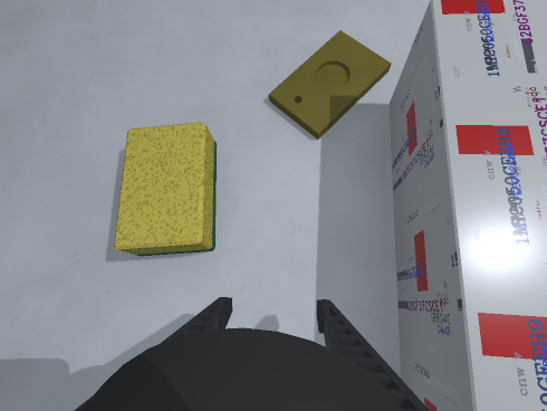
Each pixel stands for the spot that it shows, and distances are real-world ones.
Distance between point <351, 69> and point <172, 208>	16.8 cm
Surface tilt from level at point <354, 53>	0°
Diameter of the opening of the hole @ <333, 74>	2.6 cm
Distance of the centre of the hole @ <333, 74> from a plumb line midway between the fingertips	17.5 cm
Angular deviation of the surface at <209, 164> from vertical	1°
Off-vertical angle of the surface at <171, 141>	90°
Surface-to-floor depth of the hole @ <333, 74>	0.4 cm
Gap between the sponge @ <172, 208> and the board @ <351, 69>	5.5 cm
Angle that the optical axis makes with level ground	70°
